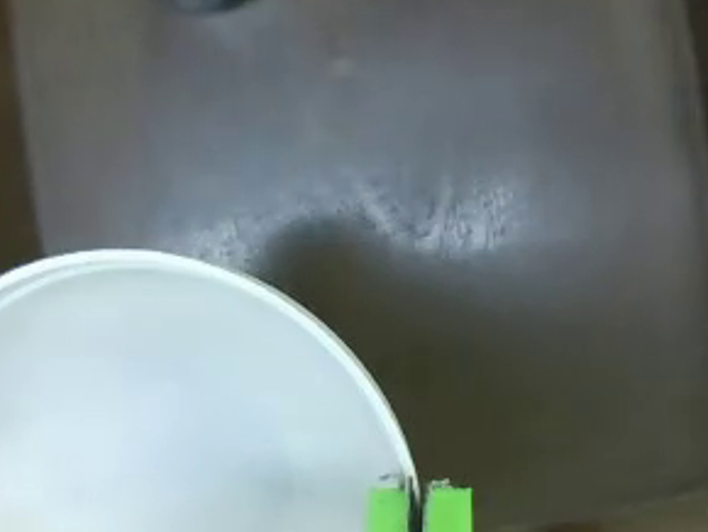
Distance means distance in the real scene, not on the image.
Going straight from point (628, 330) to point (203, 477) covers 7 inches.
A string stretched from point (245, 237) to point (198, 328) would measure 6 inches.
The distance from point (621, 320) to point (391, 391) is 3 inches.
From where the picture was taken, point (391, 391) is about 13 inches away.
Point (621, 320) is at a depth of 12 inches.
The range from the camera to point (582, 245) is 12 inches.
